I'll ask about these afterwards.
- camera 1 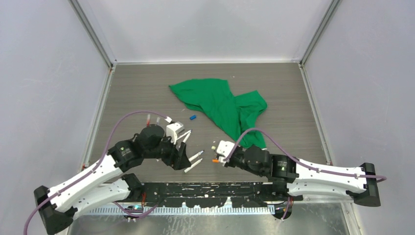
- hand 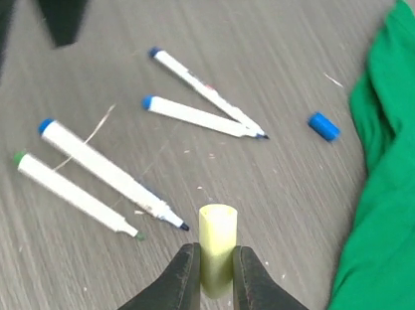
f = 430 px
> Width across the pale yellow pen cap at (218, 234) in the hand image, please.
about 11mm
